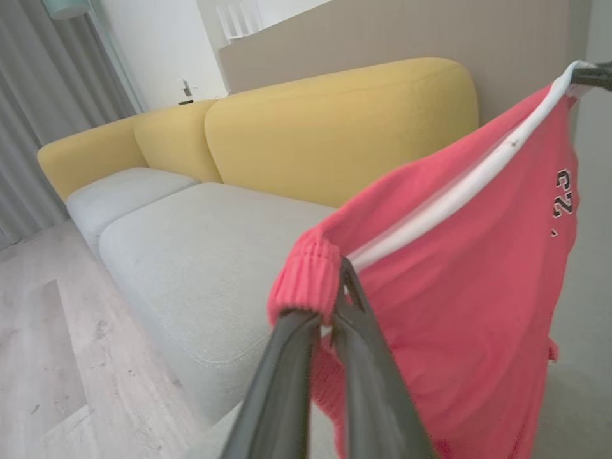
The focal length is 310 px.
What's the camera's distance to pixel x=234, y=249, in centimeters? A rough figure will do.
Maybe 80 cm.
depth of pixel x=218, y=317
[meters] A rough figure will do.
Somewhere near 0.60 m.
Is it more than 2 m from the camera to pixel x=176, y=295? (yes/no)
No
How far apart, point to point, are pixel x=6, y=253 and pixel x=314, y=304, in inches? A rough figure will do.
138 in or so.
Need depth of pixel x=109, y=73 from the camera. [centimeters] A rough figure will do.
The depth is 299 cm.
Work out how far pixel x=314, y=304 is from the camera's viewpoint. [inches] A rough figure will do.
Depth: 3 in.
